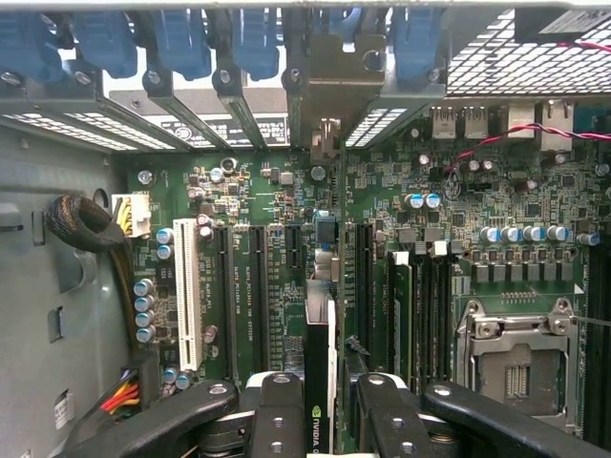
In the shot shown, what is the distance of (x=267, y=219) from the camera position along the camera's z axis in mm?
221

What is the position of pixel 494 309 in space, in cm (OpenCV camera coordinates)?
(11.5, 4.6, 22.7)

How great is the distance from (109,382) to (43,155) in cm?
12.4

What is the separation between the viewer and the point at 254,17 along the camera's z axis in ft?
0.303

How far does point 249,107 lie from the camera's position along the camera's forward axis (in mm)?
127

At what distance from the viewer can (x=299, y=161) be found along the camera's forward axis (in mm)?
219

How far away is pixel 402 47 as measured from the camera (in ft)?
0.320

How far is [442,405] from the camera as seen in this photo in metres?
0.092

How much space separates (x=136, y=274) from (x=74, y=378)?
0.064 metres

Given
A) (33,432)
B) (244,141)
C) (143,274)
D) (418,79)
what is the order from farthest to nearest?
(143,274)
(244,141)
(33,432)
(418,79)

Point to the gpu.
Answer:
(316, 357)

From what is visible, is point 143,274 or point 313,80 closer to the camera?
point 313,80

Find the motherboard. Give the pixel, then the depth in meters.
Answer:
[286,191], 0.220 meters

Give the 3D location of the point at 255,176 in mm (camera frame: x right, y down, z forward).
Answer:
(-29, -33, 219)

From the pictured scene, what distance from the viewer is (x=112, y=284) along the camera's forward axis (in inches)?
8.27

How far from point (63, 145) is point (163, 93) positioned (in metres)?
0.090

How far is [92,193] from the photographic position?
0.192m

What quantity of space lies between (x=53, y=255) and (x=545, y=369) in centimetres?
27.6

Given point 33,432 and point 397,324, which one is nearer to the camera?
point 33,432
